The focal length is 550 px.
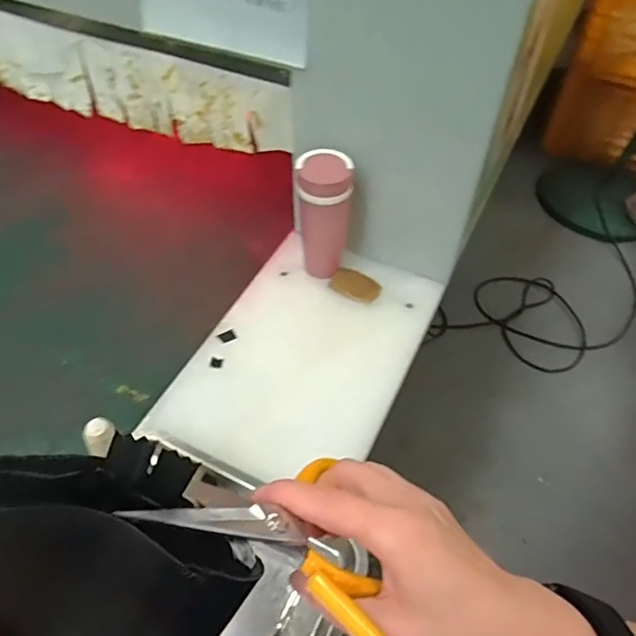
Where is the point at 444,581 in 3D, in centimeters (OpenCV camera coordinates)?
(5.6, 11.7, 24.3)

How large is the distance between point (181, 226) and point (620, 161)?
195.3 centimetres

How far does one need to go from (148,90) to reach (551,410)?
4.371ft

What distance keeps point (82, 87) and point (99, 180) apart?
182 mm

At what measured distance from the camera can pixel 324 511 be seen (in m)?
0.255

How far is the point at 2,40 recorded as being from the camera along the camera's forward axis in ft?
2.757

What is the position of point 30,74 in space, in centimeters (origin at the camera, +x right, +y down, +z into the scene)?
(-45.3, -38.4, 86.0)

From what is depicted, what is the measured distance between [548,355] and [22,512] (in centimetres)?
175.8

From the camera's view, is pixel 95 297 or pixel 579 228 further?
pixel 579 228

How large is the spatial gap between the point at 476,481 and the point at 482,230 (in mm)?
959

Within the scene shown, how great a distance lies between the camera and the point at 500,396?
1531mm

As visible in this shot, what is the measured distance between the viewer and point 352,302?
73.6 cm

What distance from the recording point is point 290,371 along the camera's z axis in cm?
68.0

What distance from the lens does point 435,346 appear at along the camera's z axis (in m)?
1.606

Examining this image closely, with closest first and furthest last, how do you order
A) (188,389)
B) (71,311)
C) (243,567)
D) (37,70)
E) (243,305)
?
(243,567), (188,389), (243,305), (37,70), (71,311)

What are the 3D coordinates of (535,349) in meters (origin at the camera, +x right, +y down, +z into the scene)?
(0.685, 0.100, 1.719)

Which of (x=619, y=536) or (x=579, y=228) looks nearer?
(x=619, y=536)

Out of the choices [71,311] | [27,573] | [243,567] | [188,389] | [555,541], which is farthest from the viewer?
[555,541]

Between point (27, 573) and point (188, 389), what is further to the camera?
point (188, 389)

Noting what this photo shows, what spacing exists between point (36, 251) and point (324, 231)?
1.851 feet

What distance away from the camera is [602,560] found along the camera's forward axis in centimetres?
133.5

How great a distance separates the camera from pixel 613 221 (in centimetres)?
212.5

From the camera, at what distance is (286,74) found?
2.118 feet
